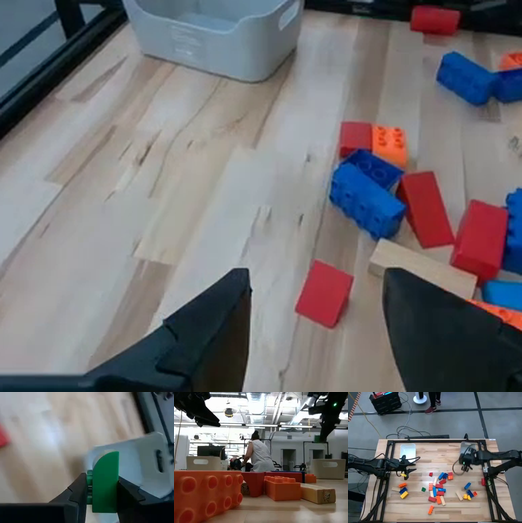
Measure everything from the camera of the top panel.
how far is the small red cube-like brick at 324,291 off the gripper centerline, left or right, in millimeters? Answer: Just about 24mm right.
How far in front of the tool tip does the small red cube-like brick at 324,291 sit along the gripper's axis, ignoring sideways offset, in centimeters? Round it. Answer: Approx. 17cm.
